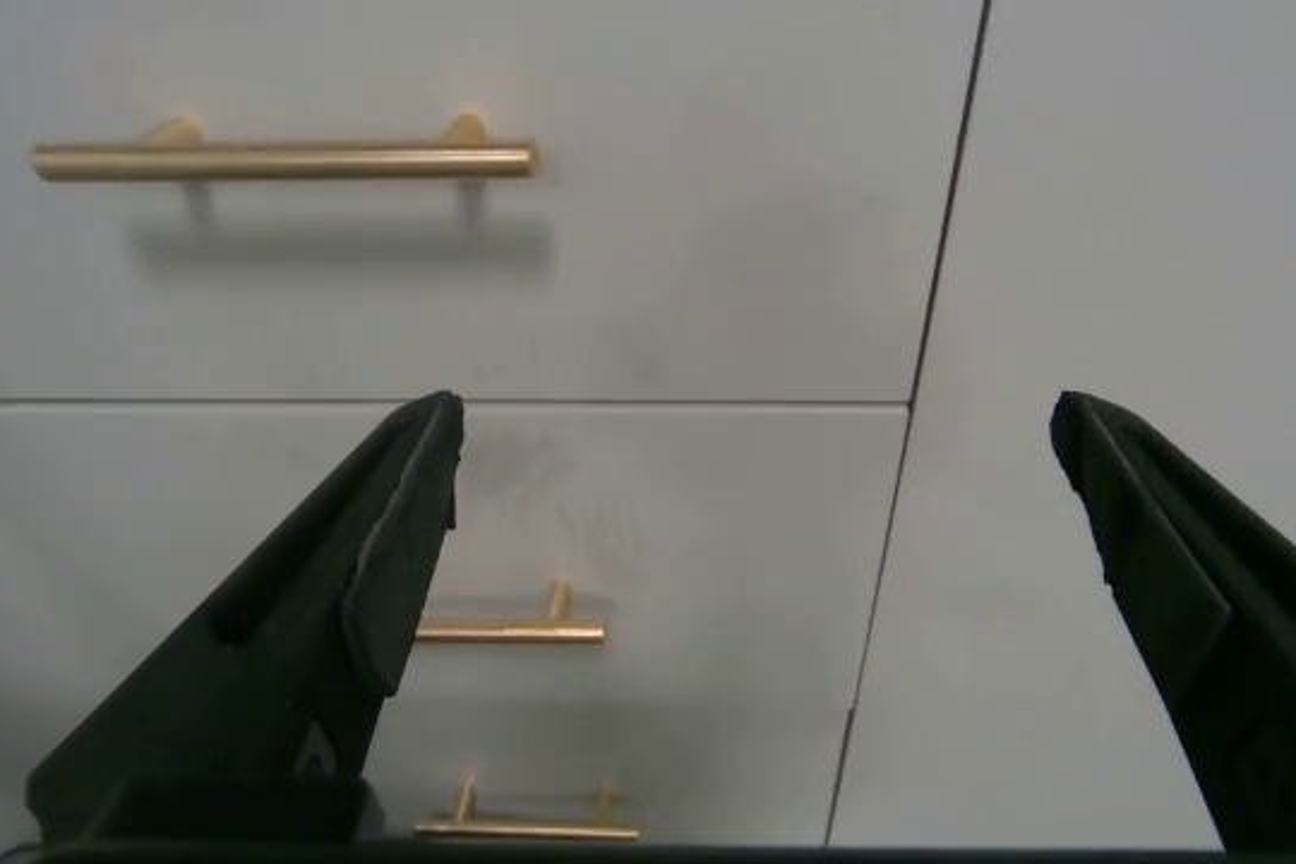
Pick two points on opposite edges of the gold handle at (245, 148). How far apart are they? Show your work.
Physical size ≈ 14.0 cm
Opposite edges: (34, 152), (533, 144)
Apparent size = √((533 − 34)² + (152 − 144)²) = 499 px
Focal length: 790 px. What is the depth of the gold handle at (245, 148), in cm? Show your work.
Depth = focal length × physical size ÷ apparent size = 790 × 14.0 ÷ 499 = 22.2 cm
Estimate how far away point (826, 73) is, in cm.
21.0
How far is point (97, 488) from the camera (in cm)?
32.0
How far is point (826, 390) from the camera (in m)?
0.288
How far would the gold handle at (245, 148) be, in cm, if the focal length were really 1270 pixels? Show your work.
Depth = focal length × physical size ÷ apparent size = 1270 × 14.0 ÷ 499 = 35.6 cm
